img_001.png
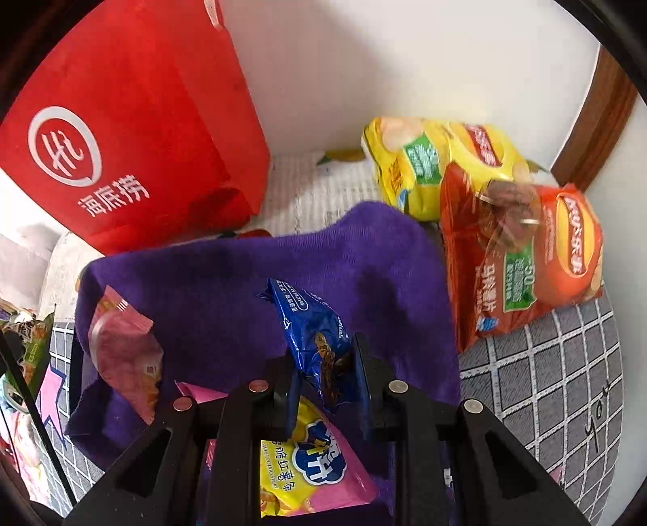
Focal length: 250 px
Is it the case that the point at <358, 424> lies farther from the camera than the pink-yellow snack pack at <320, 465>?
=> Yep
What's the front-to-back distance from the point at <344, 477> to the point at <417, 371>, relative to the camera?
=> About 28 millimetres
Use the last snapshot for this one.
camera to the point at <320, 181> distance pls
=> About 234 millimetres
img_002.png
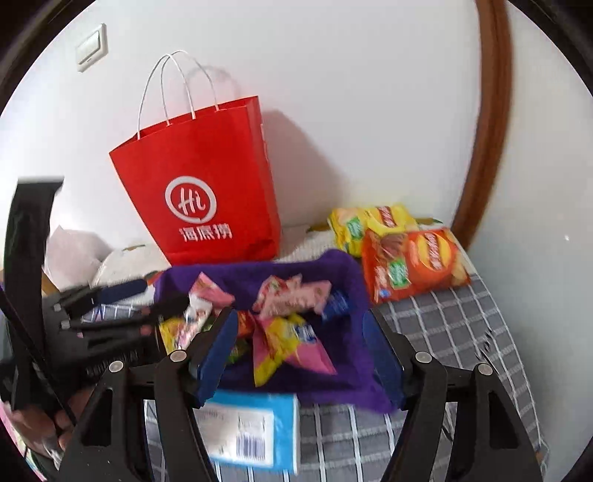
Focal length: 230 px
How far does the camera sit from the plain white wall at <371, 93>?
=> About 316 millimetres
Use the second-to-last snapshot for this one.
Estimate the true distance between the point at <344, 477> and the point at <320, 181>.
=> About 240 millimetres
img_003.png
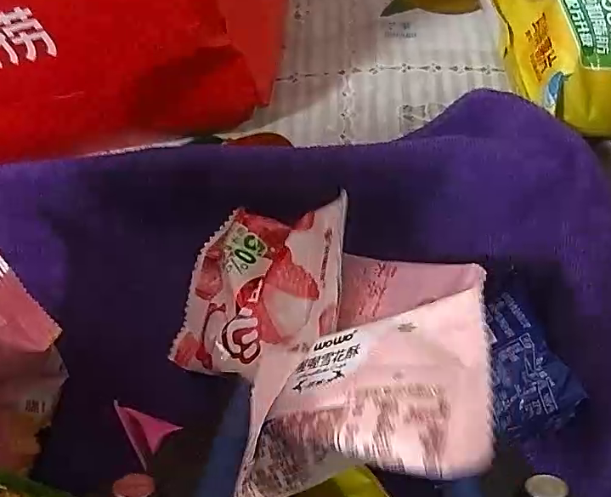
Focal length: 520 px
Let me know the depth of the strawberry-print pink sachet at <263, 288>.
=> About 173 millimetres
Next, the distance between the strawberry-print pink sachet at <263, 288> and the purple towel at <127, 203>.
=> About 73 millimetres
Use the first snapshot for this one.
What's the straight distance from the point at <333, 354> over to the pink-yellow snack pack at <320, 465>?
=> About 56 millimetres
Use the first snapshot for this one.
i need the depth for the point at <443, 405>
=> About 71 millimetres
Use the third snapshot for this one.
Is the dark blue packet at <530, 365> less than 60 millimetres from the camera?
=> Nope
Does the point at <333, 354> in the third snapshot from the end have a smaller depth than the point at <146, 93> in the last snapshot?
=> Yep
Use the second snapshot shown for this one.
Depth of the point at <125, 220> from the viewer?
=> About 439 millimetres
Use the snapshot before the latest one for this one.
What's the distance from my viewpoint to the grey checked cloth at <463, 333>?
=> About 272 millimetres
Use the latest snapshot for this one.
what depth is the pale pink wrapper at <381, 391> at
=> About 96 millimetres
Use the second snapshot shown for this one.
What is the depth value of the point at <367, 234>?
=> About 364 millimetres
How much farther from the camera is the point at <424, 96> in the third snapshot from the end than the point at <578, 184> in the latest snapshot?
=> 50 millimetres
